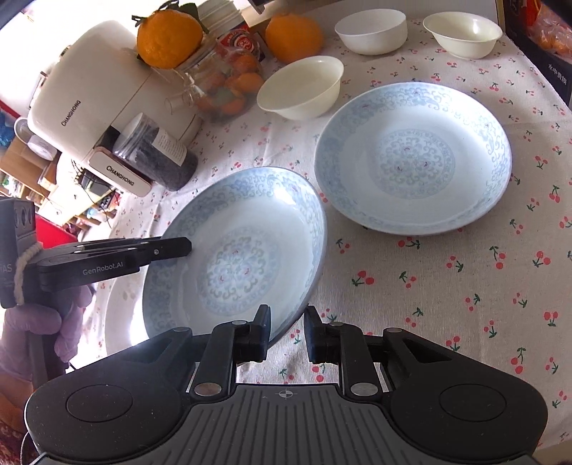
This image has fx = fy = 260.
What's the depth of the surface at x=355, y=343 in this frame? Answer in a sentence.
The range from the camera to the surface at x=355, y=343 is 8.0 centimeters.

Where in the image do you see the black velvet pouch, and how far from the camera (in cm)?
I can't tell, because I don't see any black velvet pouch.

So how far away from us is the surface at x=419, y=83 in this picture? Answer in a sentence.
The z-distance from the camera to the surface at x=419, y=83 is 20.8 centimeters.

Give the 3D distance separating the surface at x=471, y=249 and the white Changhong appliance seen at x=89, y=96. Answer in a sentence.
The straight-line distance between the surface at x=471, y=249 and the white Changhong appliance seen at x=89, y=96 is 49.4 centimeters.

